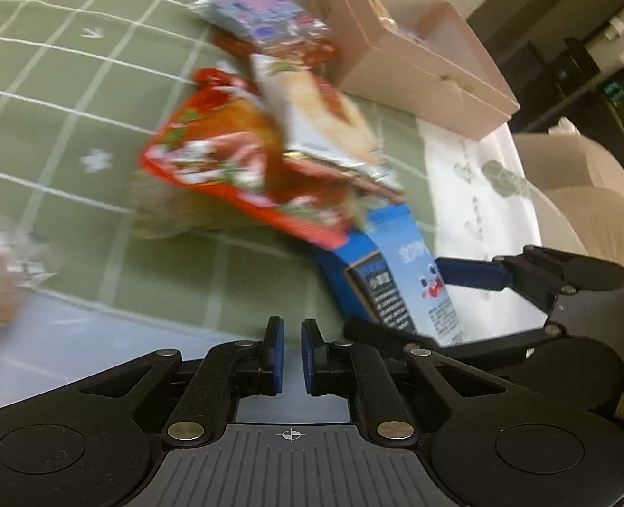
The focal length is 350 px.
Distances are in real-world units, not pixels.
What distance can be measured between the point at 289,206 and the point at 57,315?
0.114 metres

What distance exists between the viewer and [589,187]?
1.799 ft

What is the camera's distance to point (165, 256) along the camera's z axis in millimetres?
156

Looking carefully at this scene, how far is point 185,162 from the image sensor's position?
0.448ft

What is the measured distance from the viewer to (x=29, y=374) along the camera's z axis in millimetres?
107

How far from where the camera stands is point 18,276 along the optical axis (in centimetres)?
11.7

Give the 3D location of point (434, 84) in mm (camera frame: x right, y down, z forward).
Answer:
(105, -140, 262)

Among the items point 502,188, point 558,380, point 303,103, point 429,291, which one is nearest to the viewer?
point 558,380

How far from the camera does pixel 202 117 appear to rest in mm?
153

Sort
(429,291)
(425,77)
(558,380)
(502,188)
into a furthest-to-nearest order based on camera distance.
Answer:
(502,188) → (425,77) → (429,291) → (558,380)

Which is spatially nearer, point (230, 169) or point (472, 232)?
point (230, 169)

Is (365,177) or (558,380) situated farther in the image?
(365,177)

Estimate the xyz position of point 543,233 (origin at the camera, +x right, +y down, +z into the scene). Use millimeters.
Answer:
(275, -21, 355)

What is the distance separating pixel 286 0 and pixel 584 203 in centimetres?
63.1

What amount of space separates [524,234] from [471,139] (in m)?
0.116

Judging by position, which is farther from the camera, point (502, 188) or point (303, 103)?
point (502, 188)

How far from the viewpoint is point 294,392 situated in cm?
16.3

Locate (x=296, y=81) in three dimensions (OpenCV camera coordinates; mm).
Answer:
(-8, -96, 182)

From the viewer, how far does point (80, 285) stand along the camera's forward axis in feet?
0.432

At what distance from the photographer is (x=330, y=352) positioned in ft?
0.359

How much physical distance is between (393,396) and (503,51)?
128.94 inches

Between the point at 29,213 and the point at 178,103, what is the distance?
106mm

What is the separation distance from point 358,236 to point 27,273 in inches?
6.55
